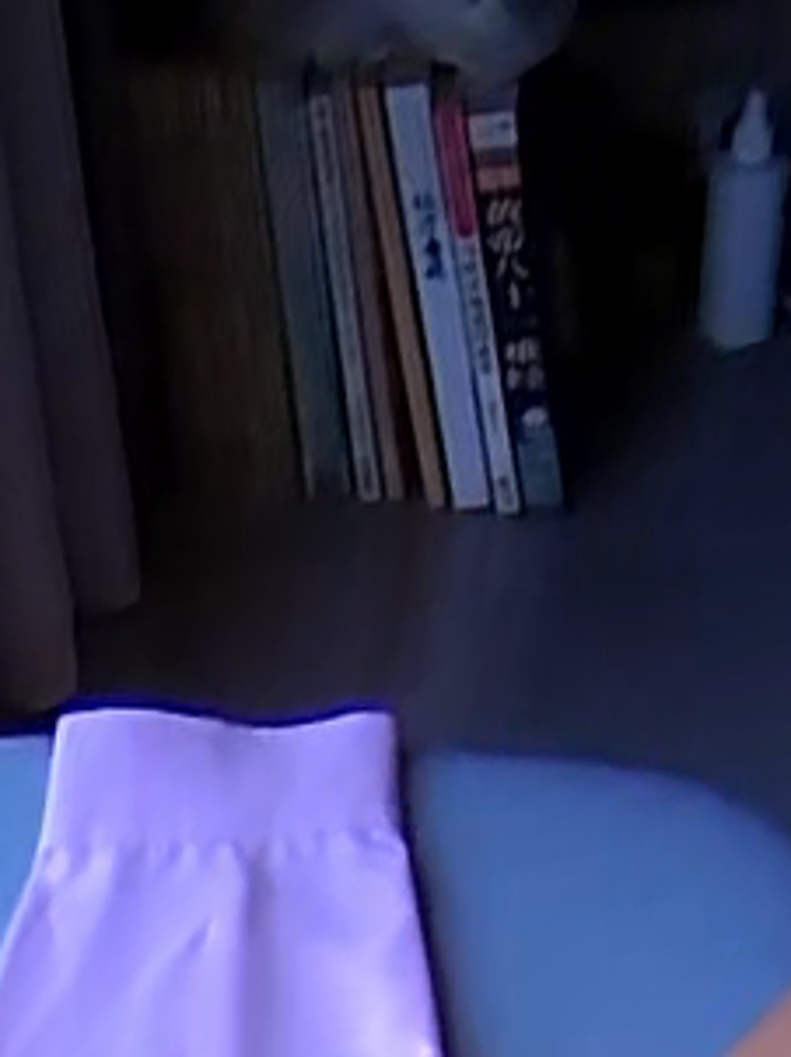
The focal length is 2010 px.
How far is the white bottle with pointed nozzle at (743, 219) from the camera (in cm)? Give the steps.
Edges: (755, 88), (733, 351)
Real span ≈ 17.1 cm
Span in the image = √((755 − 733)² + (351 − 88)²) = 264 px
Depth = focal length × real span / span in the image = 2010 × 17.1 / 264 = 130.2 cm
